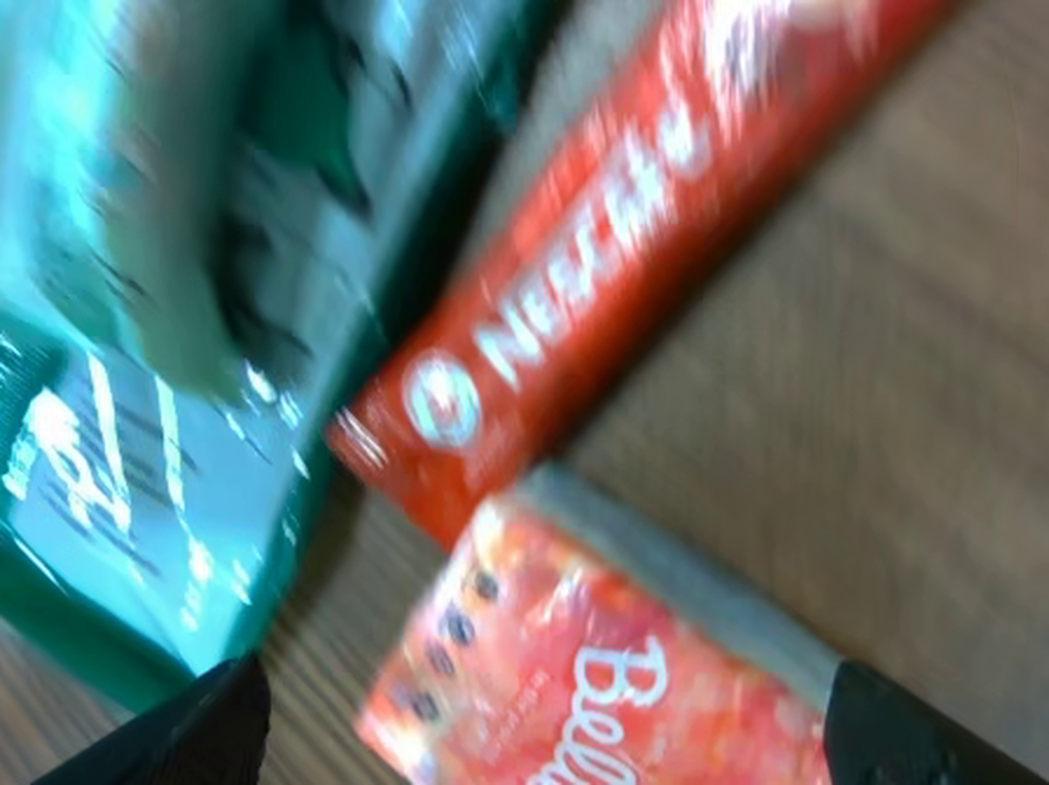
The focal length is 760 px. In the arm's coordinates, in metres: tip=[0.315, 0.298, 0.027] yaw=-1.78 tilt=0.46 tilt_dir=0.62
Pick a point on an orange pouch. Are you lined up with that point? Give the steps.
Orange pouch: pixel (753, 71)
Where the gripper would land: (571, 662)
Offset right in the picture ≈ 0.020 m
Offset up in the picture ≈ 0.080 m
Picture right, in the arm's axes = (cos(yaw), sin(yaw)) = (cos(-1.78), sin(-1.78)) = (-0.208, -0.978)
Picture up, in the arm's axes = (-sin(yaw), cos(yaw)) = (0.978, -0.208)
Move = offset right × picture right + offset up × picture up = 0.020 × (-0.208, -0.978) + 0.080 × (0.978, -0.208) = (0.074, -0.036) m
Target = tip + move = (0.315, 0.298) + (0.074, -0.036) = (0.389, 0.262) m
Distance to move = √(0.074² + (-0.036)²) = 0.082 m
Lined up (within 0.02 m)? 0.082 ≥ 0.02, so no
